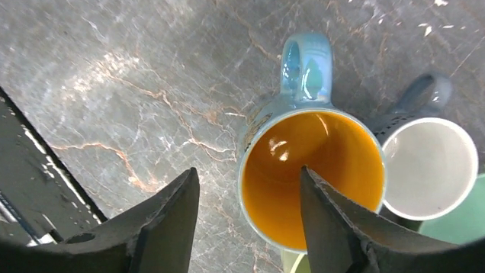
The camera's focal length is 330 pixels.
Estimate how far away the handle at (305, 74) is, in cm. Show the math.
Physical span ~ 4.0 cm
Opposite edges: (305, 101), (307, 34)
Apparent span = sqrt((307 - 305)**2 + (101 - 34)**2) = 67 px
Distance from the camera = focal length * physical span / apparent span = 330 * 4.0 / 67 = 19.7 cm
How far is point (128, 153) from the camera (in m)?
0.293
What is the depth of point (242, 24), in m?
0.273
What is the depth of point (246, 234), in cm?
31.2
